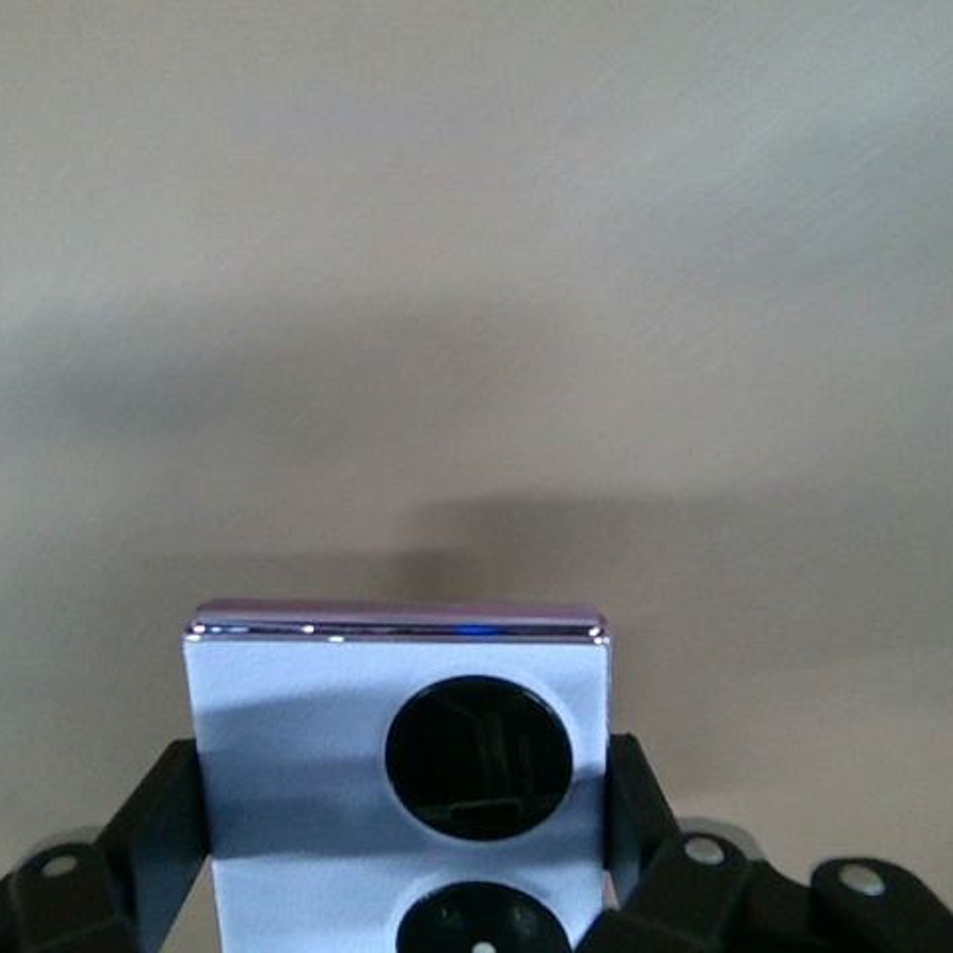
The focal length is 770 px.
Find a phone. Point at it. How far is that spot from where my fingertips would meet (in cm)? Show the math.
Where the fingertips would meet: at (404, 759), depth ≈ 16.4 cm
Phone: at (404, 755), depth ≈ 13.0 cm
Forward = object depth - fingertip depth = 13.0 - 16.4 = -3.4 cm
Right of the fingertips ≈ 0.2 cm
Down from the fingertips ≈ -1.3 cm
Total distance = √(forward² + right² + down²) = √((-3.4)² + 0.2² + (-1.3)²) = 3.6 cm
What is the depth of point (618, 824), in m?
0.130
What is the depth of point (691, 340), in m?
0.181
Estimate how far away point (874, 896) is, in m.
0.096
